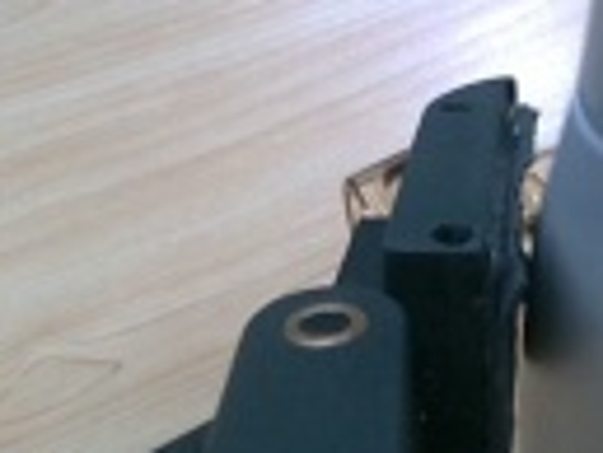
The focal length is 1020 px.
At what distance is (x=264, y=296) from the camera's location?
268mm

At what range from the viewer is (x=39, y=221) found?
0.297 m

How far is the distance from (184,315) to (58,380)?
0.031 meters

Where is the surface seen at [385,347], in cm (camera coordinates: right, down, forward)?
(0.6, 0.8, 6.9)

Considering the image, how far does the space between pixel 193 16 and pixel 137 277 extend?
0.396 feet

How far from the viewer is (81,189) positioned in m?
0.306

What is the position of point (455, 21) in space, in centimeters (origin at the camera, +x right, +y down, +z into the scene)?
(5.3, -7.1, 34.7)

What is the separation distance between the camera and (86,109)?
0.331 m

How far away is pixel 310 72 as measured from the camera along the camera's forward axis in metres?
0.334

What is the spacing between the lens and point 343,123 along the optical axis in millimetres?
313

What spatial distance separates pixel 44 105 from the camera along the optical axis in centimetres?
33.5

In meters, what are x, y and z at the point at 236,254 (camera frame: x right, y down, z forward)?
(-0.016, 0.007, 0.279)

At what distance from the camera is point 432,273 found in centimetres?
7.5

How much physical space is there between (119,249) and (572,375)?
209 mm

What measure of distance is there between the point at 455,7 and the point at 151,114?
0.362 ft

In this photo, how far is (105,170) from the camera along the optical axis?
31.0cm

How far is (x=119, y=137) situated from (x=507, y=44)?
4.96 inches
